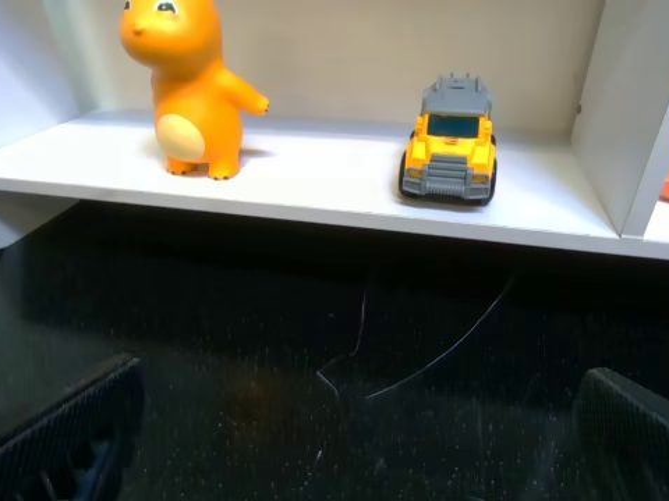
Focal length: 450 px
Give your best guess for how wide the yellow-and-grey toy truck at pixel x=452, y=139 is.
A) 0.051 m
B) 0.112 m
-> A
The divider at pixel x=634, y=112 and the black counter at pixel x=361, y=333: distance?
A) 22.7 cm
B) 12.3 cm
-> A
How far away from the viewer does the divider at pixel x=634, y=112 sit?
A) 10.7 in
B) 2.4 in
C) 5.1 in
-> A
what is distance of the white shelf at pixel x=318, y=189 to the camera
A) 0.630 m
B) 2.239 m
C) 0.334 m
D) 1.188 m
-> C
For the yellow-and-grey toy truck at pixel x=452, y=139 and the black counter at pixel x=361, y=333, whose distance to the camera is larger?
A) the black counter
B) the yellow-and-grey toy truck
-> A
